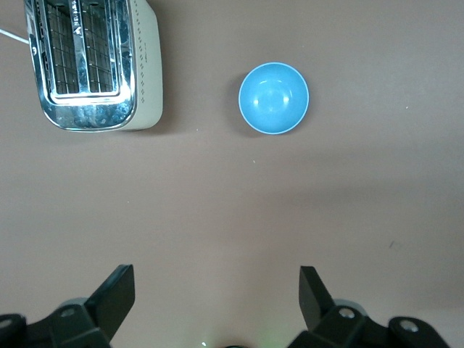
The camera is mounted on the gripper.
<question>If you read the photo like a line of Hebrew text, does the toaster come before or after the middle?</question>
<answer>After</answer>
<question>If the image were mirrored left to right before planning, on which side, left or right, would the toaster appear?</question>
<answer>Right</answer>
